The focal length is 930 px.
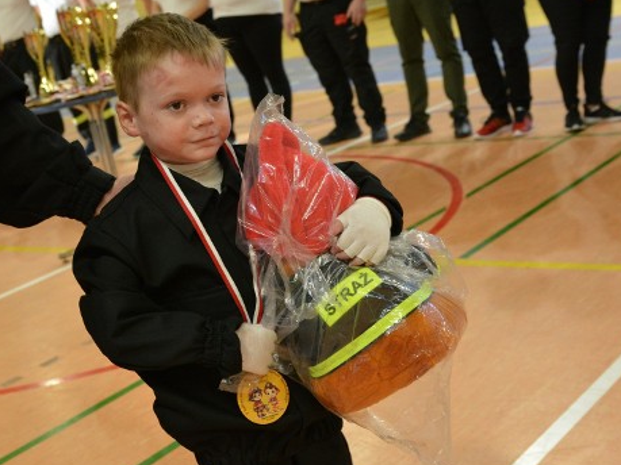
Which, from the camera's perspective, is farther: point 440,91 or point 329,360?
point 440,91

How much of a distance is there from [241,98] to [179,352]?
35.2ft

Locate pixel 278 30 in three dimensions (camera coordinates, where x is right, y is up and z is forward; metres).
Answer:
(-0.24, 1.48, 6.77)

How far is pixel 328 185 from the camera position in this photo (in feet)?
5.27

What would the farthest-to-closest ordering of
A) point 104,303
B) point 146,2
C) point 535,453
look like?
1. point 146,2
2. point 535,453
3. point 104,303

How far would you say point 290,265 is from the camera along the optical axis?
62.2 inches

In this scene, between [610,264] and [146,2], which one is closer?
[610,264]

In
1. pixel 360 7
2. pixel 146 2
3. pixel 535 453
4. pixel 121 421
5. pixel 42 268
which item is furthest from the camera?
pixel 146 2

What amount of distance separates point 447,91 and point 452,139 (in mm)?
336

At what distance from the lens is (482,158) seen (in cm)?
565

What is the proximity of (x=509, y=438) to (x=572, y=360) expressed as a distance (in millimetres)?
479

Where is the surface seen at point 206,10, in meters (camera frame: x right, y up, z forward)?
(-0.81, 1.73, 7.20)

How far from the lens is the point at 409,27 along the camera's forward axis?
633cm

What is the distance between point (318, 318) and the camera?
152 cm

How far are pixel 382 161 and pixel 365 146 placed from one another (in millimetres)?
623

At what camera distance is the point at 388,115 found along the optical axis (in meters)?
8.03

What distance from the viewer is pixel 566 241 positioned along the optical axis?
3.94m

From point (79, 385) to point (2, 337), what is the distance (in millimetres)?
947

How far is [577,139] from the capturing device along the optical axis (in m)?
5.63

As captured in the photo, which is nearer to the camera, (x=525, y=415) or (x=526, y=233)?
(x=525, y=415)

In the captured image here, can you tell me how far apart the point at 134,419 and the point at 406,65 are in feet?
13.3

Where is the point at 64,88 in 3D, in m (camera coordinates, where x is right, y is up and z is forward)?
(-1.49, 0.87, 5.60)

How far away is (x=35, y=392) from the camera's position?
349 centimetres
